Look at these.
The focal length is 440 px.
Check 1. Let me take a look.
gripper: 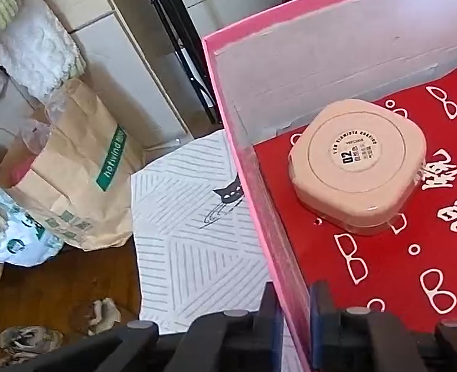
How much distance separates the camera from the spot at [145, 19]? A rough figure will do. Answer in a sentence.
The distance between the lens and the spot at [145, 19] is 1162 mm.

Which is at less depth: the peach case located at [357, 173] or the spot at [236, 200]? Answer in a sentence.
In the depth comparison of the peach case located at [357, 173] and the spot at [236, 200], the closer one is the peach case located at [357, 173].

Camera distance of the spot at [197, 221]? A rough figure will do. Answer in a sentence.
The camera is separated from the spot at [197, 221] by 315 mm.

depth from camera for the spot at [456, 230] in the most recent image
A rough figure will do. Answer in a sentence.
From where the picture was taken, the spot at [456, 230] in the most recent image is about 220 mm away.

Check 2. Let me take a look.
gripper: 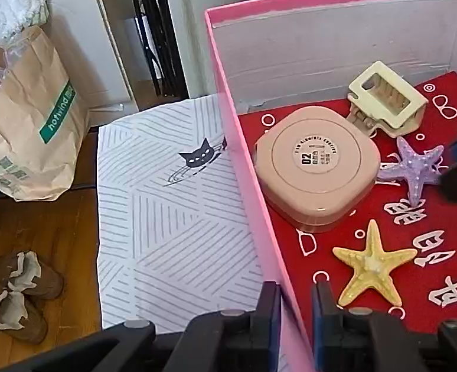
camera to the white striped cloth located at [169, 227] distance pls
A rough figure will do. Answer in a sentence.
In camera coordinates, the white striped cloth located at [169, 227] has a depth of 302 mm.

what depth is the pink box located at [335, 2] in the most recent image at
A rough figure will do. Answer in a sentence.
From where the picture was taken, the pink box located at [335, 2] in the most recent image is about 281 mm away.

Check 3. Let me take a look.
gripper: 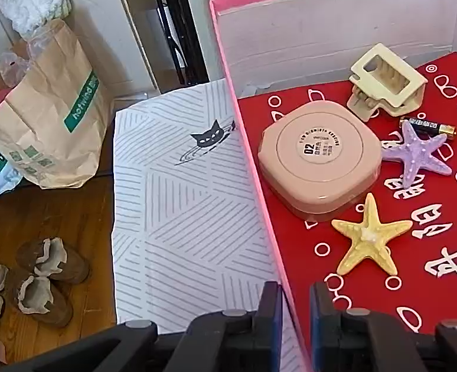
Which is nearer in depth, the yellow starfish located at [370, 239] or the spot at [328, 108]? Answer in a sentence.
In the comparison between the yellow starfish located at [370, 239] and the spot at [328, 108], the closer to the camera is the yellow starfish located at [370, 239].

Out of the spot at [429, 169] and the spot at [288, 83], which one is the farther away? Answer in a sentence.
Between the spot at [429, 169] and the spot at [288, 83], the object deeper in the scene is the spot at [288, 83].

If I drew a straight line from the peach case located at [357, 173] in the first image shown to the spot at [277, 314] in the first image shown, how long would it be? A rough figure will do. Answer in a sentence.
The actual distance between the peach case located at [357, 173] in the first image shown and the spot at [277, 314] in the first image shown is close to 142 mm.

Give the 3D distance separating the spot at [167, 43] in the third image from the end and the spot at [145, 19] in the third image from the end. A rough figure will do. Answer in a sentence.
The segment joining the spot at [167, 43] in the third image from the end and the spot at [145, 19] in the third image from the end has a length of 112 mm.

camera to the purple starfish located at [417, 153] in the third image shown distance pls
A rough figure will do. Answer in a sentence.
The purple starfish located at [417, 153] in the third image shown is at a depth of 286 mm.

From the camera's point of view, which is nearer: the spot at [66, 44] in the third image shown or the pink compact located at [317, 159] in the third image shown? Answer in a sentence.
In the depth comparison of the spot at [66, 44] in the third image shown and the pink compact located at [317, 159] in the third image shown, the closer one is the pink compact located at [317, 159] in the third image shown.

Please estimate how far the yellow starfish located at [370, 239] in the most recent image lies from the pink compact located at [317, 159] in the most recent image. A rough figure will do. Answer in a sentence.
Measured point to point, the yellow starfish located at [370, 239] in the most recent image and the pink compact located at [317, 159] in the most recent image are 62 mm apart.

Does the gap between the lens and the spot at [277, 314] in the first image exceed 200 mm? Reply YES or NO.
NO

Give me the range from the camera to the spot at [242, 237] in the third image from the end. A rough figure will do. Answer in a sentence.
The photo places the spot at [242, 237] in the third image from the end at a depth of 291 mm.

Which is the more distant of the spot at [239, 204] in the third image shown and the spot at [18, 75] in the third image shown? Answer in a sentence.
Of the spot at [239, 204] in the third image shown and the spot at [18, 75] in the third image shown, the one sitting further away is the spot at [18, 75] in the third image shown.

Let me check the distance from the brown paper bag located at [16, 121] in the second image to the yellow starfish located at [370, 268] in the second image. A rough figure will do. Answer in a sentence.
The segment joining the brown paper bag located at [16, 121] in the second image and the yellow starfish located at [370, 268] in the second image has a length of 853 mm.

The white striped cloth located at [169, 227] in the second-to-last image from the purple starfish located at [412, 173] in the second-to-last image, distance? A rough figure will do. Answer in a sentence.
The white striped cloth located at [169, 227] in the second-to-last image and the purple starfish located at [412, 173] in the second-to-last image are 170 mm apart.

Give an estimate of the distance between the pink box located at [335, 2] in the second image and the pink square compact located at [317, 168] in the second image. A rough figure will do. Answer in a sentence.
Measured point to point, the pink box located at [335, 2] in the second image and the pink square compact located at [317, 168] in the second image are 118 mm apart.

